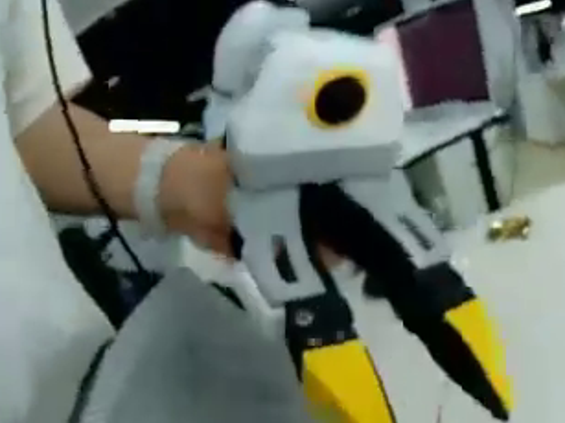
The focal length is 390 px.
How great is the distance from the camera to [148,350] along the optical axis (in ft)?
0.74

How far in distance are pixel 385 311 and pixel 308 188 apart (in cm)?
28.5

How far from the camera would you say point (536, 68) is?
308.1 cm

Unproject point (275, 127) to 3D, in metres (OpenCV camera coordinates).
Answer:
(-0.004, -0.033, 0.155)

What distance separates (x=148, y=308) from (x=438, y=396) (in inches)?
9.15

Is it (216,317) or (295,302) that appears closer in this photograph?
(295,302)

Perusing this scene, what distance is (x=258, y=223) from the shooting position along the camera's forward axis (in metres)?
0.16

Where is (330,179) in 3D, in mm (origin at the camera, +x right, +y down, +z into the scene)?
(21, -15, 177)

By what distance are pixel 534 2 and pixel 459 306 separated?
5.51 m

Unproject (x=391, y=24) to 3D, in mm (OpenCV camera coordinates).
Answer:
(202, -435, 799)

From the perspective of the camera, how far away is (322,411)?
0.12 meters

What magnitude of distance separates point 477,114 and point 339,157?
22.32 inches

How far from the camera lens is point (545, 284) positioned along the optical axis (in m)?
0.32

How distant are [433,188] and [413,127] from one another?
1455 mm

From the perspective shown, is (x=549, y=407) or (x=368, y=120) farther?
(x=549, y=407)

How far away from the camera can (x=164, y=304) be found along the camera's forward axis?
264mm

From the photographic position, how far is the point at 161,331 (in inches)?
9.60

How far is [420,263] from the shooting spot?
15.1cm

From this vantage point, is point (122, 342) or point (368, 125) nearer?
point (368, 125)

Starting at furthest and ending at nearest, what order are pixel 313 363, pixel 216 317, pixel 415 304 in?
pixel 216 317, pixel 415 304, pixel 313 363

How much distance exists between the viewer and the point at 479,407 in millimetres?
233

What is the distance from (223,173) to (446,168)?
190.7cm

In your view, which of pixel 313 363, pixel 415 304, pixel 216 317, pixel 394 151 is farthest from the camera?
pixel 216 317
